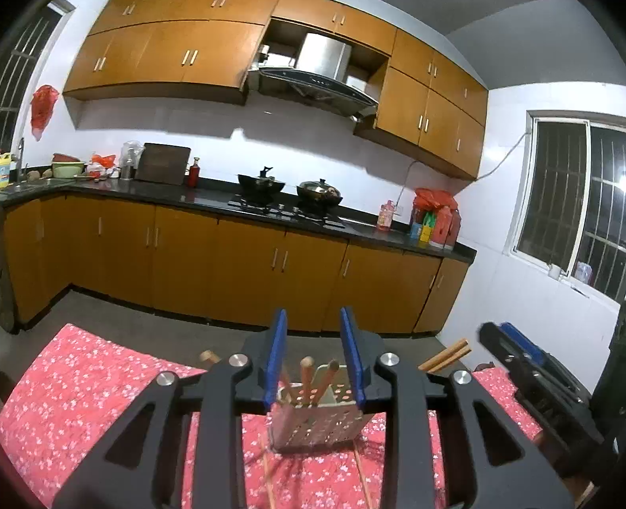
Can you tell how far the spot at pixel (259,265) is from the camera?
About 54.1 inches.

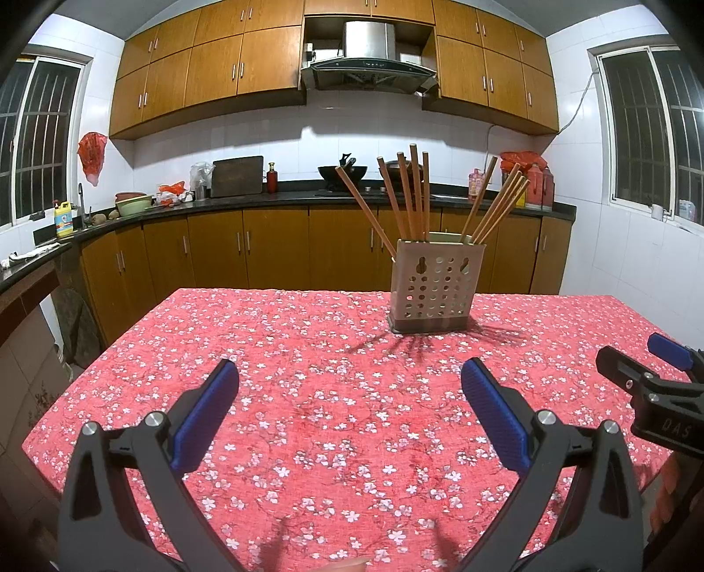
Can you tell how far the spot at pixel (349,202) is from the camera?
About 56.3 inches.

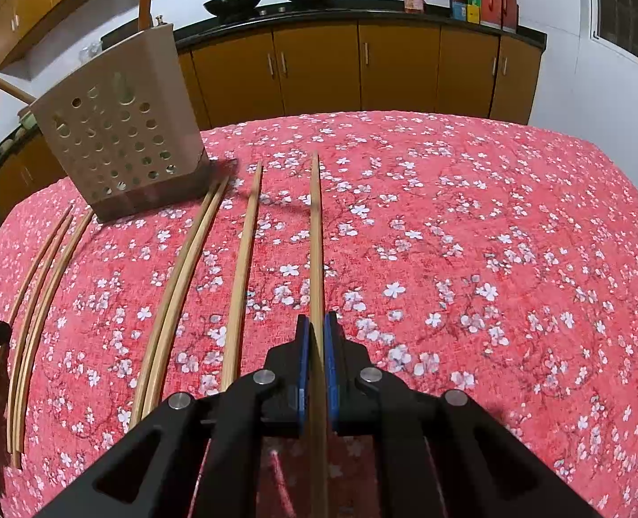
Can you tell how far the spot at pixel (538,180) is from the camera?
About 8.0 inches.

